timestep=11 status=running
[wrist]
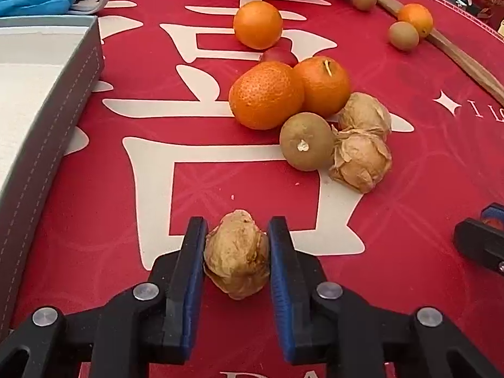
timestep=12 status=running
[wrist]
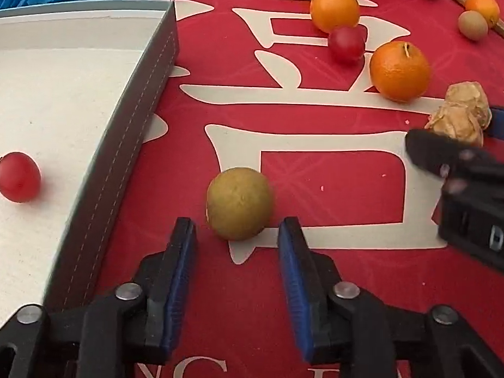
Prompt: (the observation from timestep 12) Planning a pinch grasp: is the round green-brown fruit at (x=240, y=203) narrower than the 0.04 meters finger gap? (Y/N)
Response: Y

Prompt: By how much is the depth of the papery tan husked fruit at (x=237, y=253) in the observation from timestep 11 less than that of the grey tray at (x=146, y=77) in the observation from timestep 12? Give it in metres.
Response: 0.042 meters

